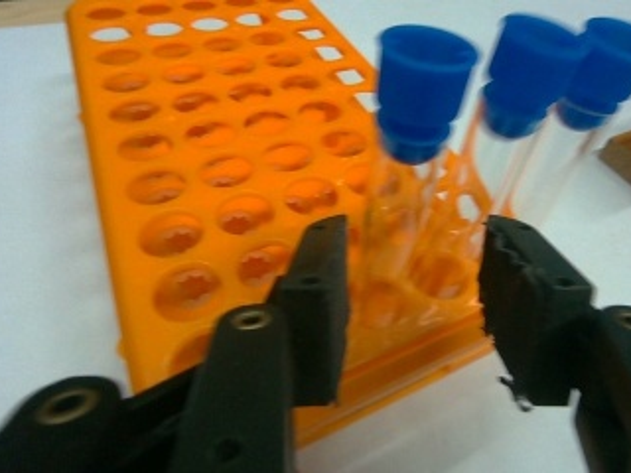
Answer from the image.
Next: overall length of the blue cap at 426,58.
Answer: 2 centimeters.
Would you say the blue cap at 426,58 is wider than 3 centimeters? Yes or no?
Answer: No.
